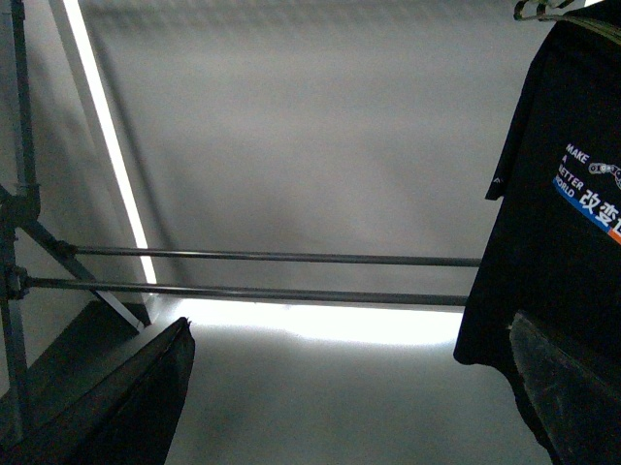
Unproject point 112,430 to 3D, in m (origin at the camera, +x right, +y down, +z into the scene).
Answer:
(-0.035, 0.034, 0.066)

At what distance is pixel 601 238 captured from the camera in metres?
0.60

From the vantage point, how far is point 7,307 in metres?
1.01

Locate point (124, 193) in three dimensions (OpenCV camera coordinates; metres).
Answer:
(-0.679, -0.161, 1.403)

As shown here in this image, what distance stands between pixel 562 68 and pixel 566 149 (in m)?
0.13

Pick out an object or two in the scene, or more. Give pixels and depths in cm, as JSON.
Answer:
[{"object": "BETTER WORLD", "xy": [568, 223], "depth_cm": 66.3}]

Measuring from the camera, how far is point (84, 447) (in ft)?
0.20

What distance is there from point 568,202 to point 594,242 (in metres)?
0.08

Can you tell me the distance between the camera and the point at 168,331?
3.50 inches

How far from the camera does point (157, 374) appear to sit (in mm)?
81

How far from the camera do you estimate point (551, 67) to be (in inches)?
24.95

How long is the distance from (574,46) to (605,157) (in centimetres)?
17.8

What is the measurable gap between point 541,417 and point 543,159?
2.401 feet

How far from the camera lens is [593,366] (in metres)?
0.08

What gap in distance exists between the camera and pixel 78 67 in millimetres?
1196
